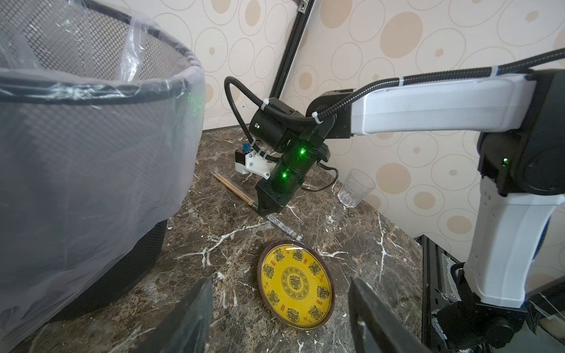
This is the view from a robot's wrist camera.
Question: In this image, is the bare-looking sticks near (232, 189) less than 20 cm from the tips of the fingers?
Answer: No

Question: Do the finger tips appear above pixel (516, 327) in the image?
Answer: Yes

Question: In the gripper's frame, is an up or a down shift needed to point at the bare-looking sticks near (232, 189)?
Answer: Down

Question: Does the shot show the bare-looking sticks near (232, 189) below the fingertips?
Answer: No

